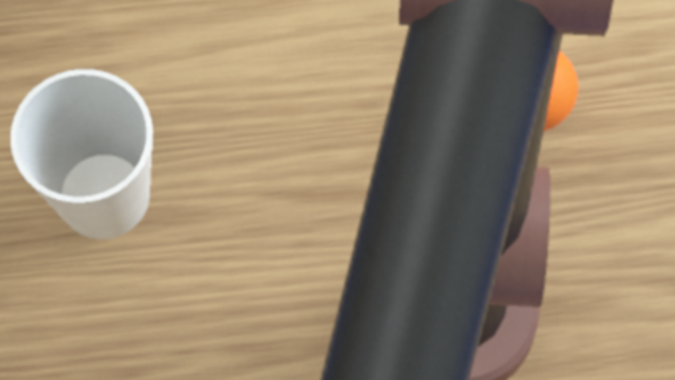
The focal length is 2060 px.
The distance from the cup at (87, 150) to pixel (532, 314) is 1.0 feet.
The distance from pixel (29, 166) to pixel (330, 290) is 0.7 feet.
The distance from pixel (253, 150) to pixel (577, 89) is 0.7 feet.
